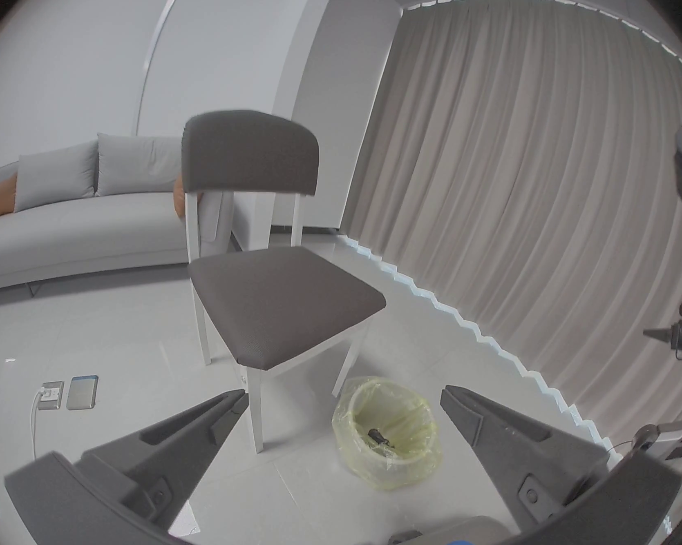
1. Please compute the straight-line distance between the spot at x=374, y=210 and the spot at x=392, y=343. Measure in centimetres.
About 142.6 centimetres apart.
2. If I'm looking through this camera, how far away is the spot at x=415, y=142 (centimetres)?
Maybe 162.9 centimetres.
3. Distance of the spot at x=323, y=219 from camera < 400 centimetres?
yes
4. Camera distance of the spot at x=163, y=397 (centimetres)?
Roughly 47.9 centimetres from the viewpoint.
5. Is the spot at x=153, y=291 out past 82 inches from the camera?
no
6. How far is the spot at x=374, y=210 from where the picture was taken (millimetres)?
2058 millimetres from the camera.
